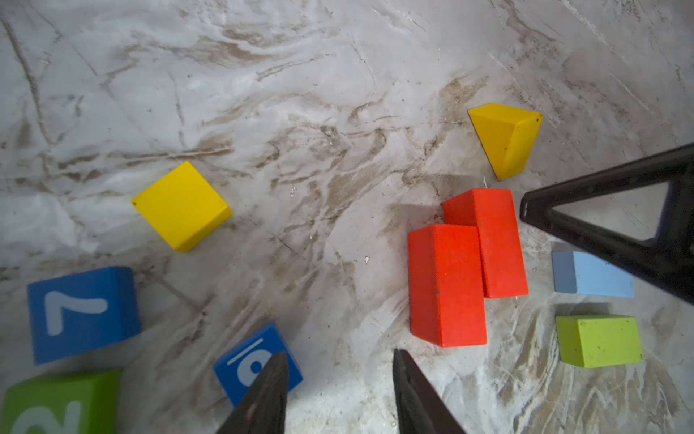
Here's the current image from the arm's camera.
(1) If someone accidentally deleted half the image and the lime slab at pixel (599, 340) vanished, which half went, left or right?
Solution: right
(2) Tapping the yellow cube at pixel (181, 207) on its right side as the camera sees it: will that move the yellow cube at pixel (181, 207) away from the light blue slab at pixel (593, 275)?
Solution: yes
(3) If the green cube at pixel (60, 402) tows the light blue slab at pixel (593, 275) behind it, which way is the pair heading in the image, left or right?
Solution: left
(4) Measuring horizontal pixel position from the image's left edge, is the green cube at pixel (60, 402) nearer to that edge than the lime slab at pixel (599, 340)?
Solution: yes
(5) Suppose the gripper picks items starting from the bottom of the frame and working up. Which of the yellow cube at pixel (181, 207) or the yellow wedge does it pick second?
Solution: the yellow wedge
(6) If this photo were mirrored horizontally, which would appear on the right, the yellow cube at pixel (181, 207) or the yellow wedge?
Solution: the yellow cube
